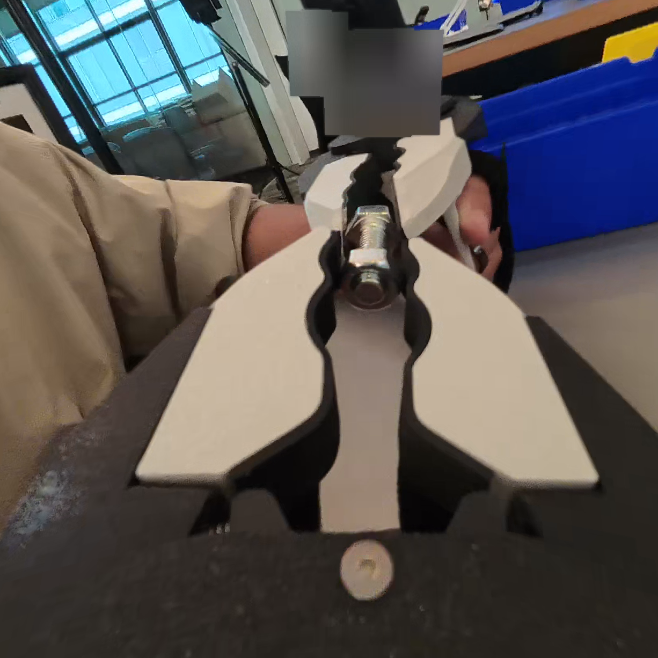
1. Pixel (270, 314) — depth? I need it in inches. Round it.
The depth is 4in.
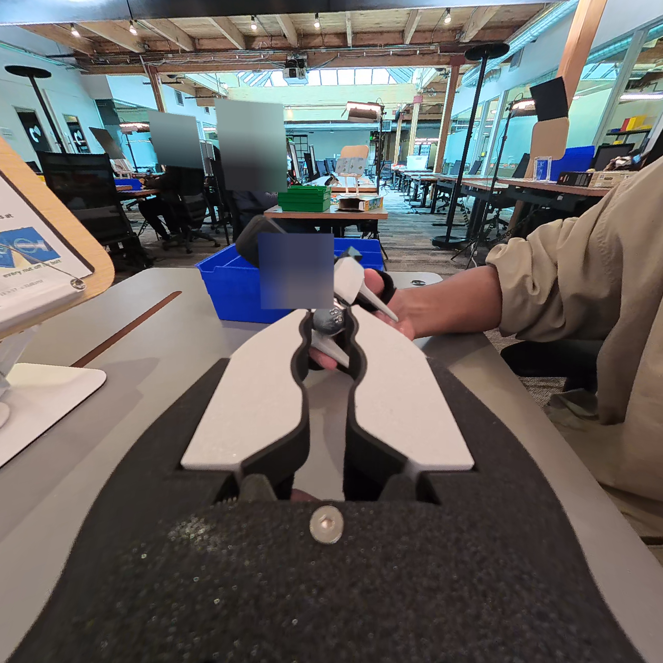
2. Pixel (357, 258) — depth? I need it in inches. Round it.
The depth is 9in.
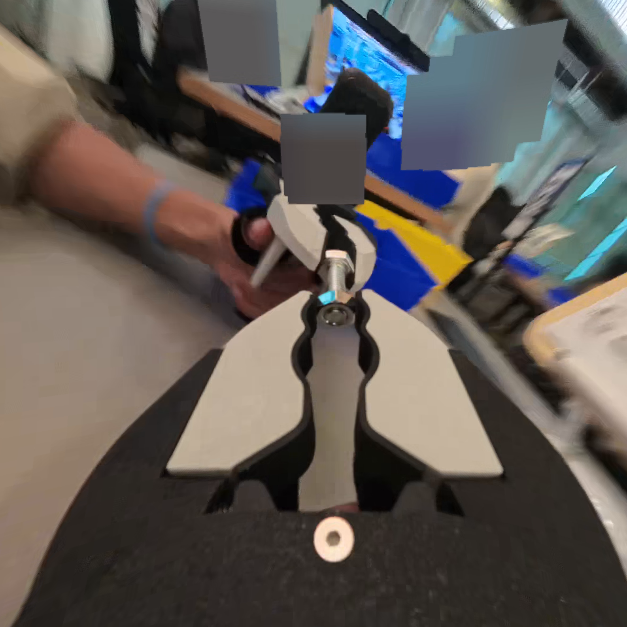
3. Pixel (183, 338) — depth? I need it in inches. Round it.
The depth is 11in.
